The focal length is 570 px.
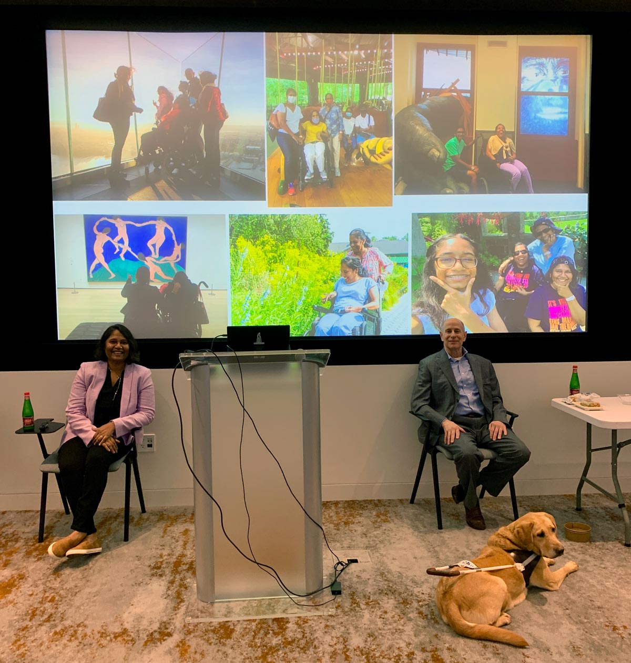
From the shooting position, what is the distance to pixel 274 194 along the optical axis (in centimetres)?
379

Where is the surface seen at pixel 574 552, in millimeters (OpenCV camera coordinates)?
(1386, 1180, 3057)

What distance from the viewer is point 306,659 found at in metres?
2.21

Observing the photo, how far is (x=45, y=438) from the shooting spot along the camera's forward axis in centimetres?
379

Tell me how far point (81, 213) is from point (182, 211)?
2.14 feet

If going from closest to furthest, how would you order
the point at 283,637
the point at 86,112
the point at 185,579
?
the point at 283,637, the point at 185,579, the point at 86,112

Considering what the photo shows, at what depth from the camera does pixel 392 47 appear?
375cm

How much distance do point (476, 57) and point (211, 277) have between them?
7.50ft

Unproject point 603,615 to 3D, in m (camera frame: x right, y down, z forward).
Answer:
(1.24, 1.23, 2.46)

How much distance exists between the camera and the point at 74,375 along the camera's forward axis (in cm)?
373

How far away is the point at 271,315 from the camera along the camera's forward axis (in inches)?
151

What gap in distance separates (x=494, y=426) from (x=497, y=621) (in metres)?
1.34

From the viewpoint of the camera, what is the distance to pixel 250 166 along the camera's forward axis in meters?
3.78

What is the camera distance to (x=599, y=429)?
3971 mm

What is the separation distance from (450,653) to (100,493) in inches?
78.3

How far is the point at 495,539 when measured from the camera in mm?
2605

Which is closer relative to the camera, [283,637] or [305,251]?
[283,637]

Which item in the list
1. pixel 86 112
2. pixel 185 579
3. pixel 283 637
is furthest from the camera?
pixel 86 112

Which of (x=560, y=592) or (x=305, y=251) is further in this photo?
(x=305, y=251)

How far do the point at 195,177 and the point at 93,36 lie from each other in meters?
1.08

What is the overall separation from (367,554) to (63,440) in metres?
1.89

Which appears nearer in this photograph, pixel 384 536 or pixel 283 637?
pixel 283 637

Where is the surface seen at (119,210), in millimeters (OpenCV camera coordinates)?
(-1278, -793, 3734)
